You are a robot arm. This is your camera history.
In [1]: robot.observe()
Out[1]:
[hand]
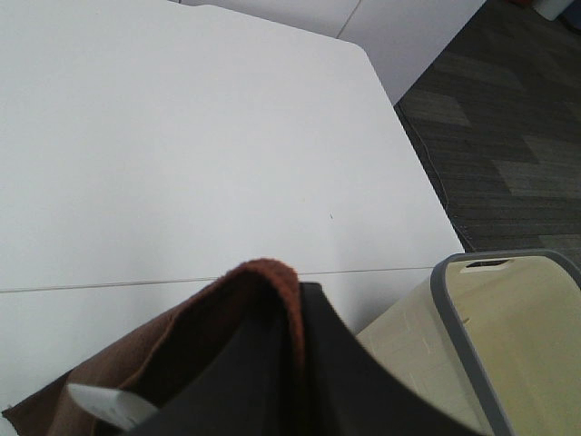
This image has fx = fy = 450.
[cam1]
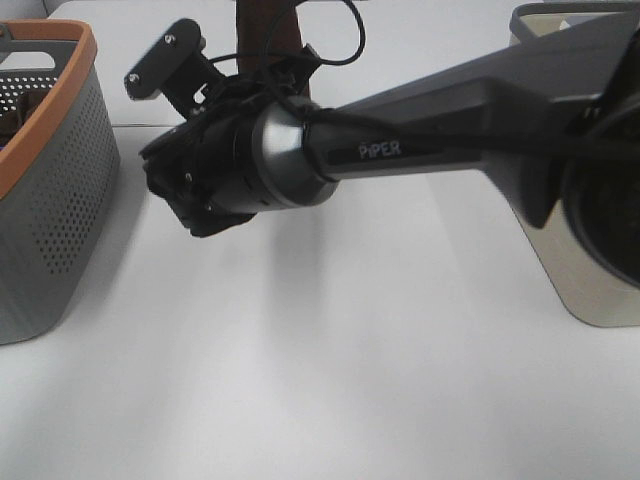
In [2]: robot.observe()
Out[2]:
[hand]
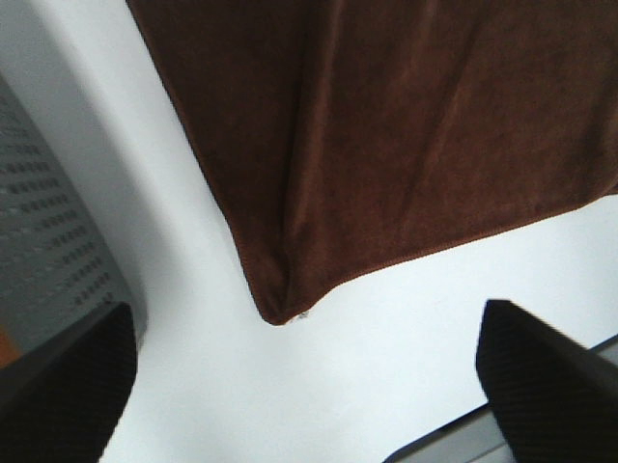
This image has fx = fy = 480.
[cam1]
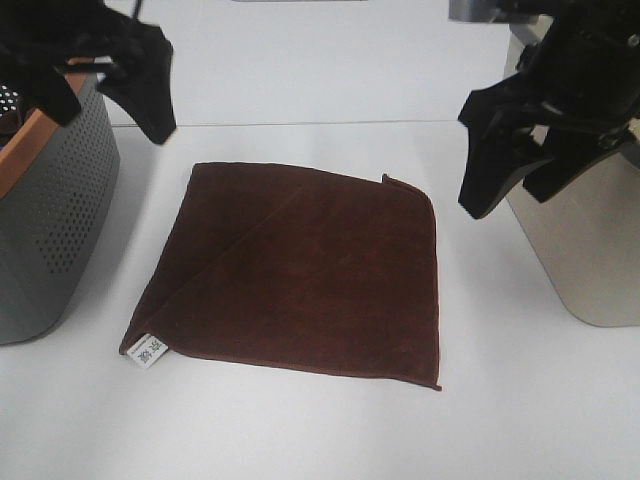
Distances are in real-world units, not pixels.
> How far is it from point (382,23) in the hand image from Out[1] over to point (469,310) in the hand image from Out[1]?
80.8 centimeters
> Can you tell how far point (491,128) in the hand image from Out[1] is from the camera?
290.6 centimeters
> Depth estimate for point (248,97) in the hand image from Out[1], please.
79.6 centimeters
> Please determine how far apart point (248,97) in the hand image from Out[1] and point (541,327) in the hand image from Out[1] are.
56.9 centimeters
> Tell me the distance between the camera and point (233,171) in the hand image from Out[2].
32.6 centimeters
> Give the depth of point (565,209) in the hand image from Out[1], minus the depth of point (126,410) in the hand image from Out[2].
238.4 centimeters
